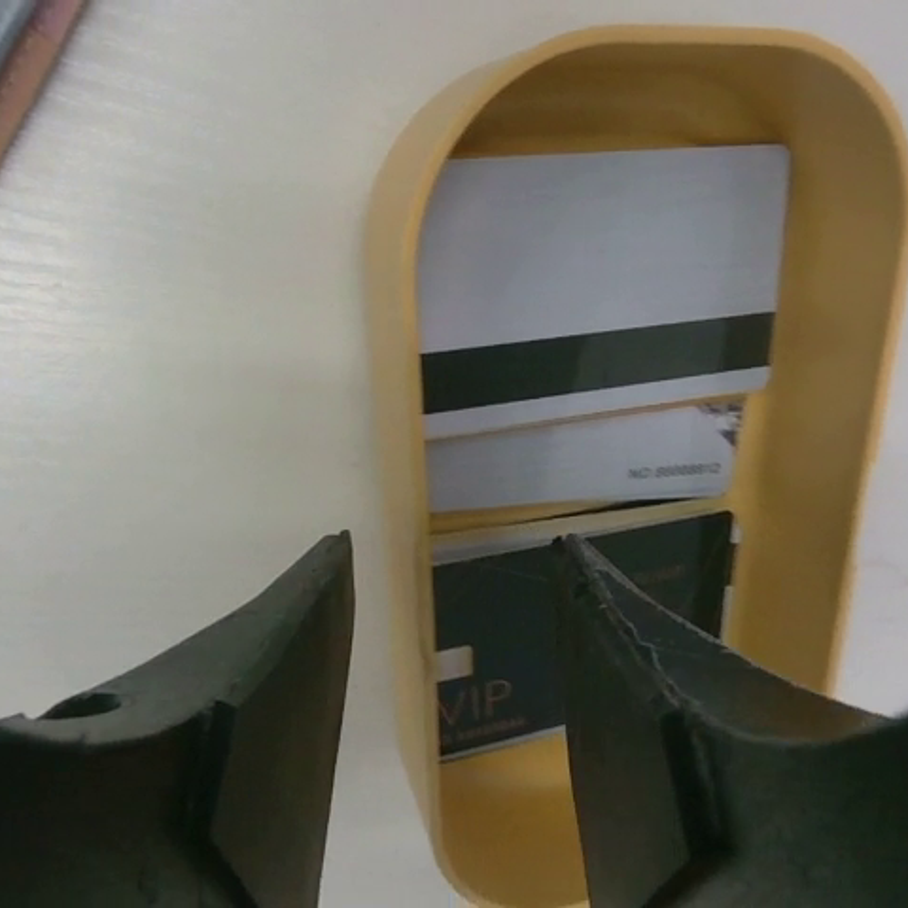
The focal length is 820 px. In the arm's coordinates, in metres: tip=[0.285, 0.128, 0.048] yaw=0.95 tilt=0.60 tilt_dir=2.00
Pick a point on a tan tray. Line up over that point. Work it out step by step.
Tan tray: at (632, 86)
Where the gripper would land: (401, 478)
Error right in the picture: about 0.044 m
Error up in the picture: about 0.079 m
Picture right, in the arm's axes = (cos(yaw), sin(yaw)) = (cos(0.95), sin(0.95)) = (0.582, 0.813)
Picture up, in the arm's axes = (-sin(yaw), cos(yaw)) = (-0.813, 0.582)
Move = error right * picture right + error up * picture up = 0.044 * (0.582, 0.813) + 0.079 * (-0.813, 0.582) = (-0.039, 0.082) m
Target = tip + move = (0.285, 0.128) + (-0.039, 0.082) = (0.246, 0.210) m
Length of the move = sqrt((-0.039)^2 + 0.082^2) = 0.091 m
Lined up already (within 0.02 m)? 0.091 >= 0.02, so no
